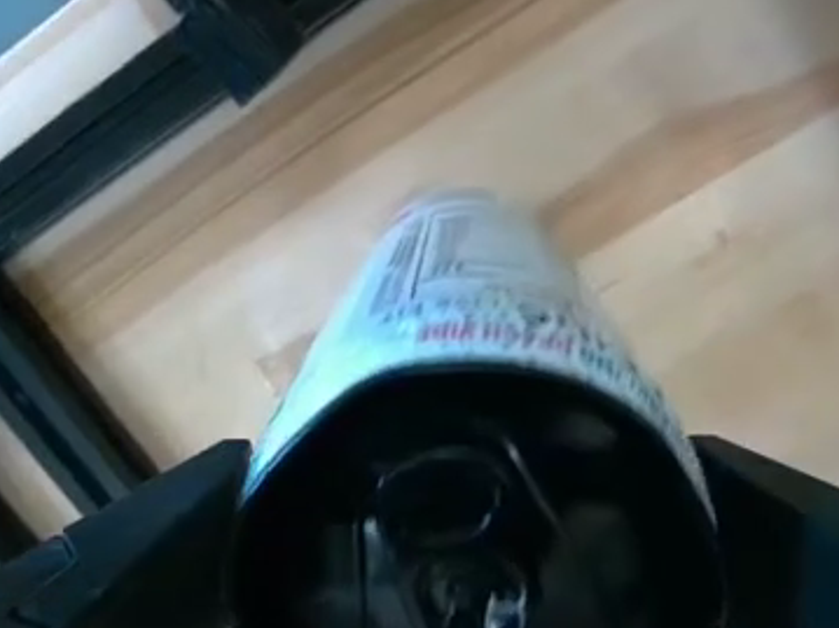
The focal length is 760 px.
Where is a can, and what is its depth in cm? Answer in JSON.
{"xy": [480, 596], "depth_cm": 8.2}
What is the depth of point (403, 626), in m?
0.084
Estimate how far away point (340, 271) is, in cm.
23.0
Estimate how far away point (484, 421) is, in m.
0.082
